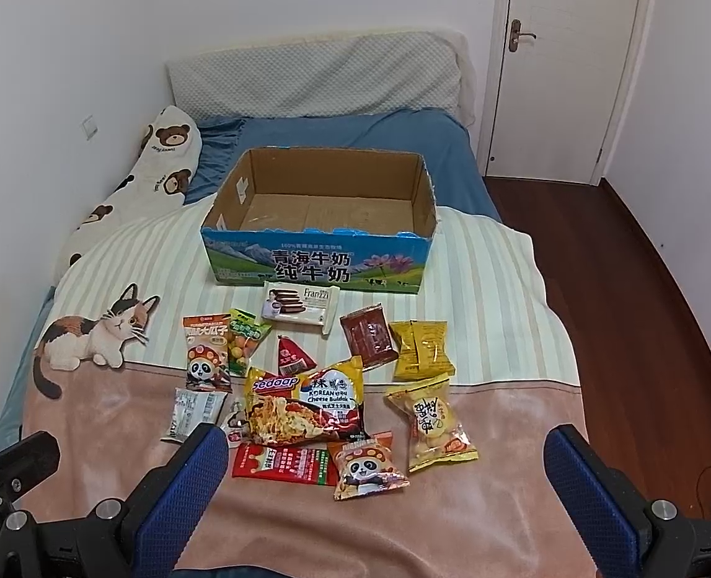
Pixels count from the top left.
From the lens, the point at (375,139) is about 160 cm away.
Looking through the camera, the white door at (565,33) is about 149 cm away.
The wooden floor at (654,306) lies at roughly 147 cm from the camera.
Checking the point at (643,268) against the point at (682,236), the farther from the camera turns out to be the point at (643,268).
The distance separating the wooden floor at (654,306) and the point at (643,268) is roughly 28 cm.
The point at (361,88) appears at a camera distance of 177 cm.
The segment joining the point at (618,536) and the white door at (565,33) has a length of 229 cm.
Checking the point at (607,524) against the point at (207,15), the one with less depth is the point at (607,524).
